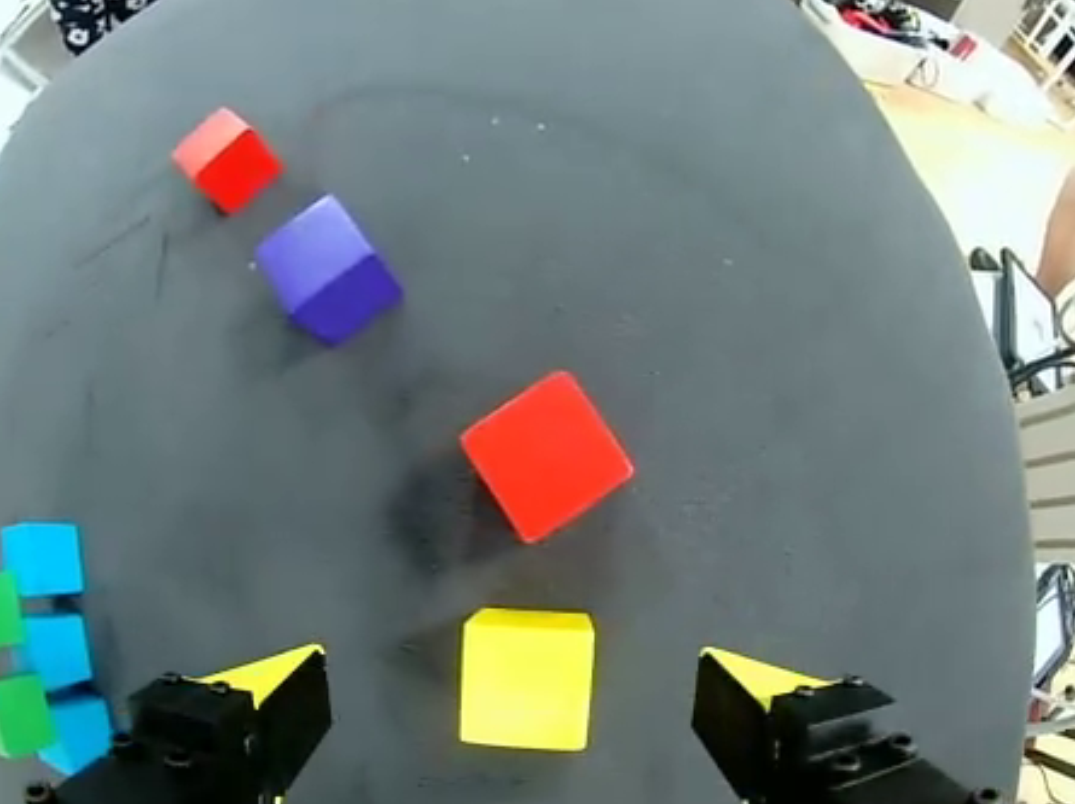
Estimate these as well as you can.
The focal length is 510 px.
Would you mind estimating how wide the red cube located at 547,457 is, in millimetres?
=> It measures about 30 mm.
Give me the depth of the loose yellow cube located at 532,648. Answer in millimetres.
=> Around 109 mm.
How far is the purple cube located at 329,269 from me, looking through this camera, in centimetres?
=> 12.6 cm from the camera.
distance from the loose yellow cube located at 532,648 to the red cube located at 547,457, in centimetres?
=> The distance is about 4.3 cm.
